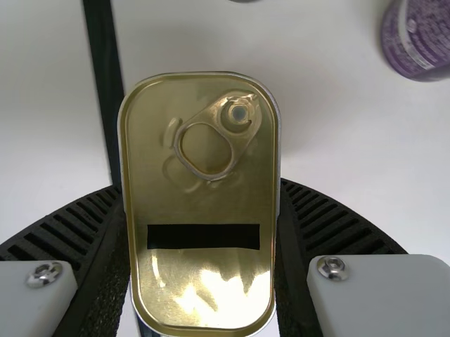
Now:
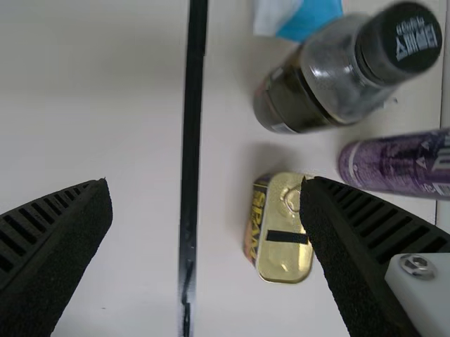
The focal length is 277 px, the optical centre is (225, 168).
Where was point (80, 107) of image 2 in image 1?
out of view
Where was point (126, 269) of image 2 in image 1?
hidden
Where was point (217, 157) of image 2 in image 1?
[150, 66]
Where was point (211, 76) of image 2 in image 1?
out of view
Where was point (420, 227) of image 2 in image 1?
on the gripper
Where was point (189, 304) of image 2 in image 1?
hidden
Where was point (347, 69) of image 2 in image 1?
out of view
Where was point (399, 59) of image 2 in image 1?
out of view
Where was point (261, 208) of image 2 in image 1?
hidden
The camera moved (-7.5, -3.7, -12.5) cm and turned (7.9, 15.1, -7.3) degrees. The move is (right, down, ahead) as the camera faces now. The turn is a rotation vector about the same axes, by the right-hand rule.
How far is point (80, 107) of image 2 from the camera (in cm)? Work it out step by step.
Same point in image 1: out of view, so can't triangulate
Estimated depth ≈ 25.7 cm
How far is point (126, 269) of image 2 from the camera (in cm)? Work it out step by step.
Same point in image 1: hidden, so can't triangulate
Estimated depth ≈ 26.7 cm
